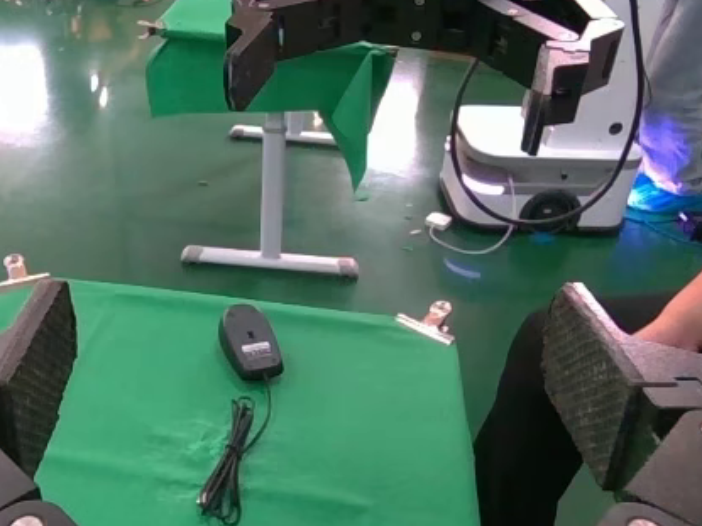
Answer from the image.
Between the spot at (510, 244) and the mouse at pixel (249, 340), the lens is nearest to the mouse at pixel (249, 340).
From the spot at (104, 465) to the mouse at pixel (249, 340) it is 0.197 m.
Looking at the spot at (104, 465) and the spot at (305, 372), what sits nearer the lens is the spot at (104, 465).
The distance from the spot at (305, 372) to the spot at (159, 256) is 1.304 m.
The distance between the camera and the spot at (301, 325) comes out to 0.827 m.
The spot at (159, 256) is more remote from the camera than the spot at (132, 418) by 1.286 m.
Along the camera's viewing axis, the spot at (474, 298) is 1.933 m out.
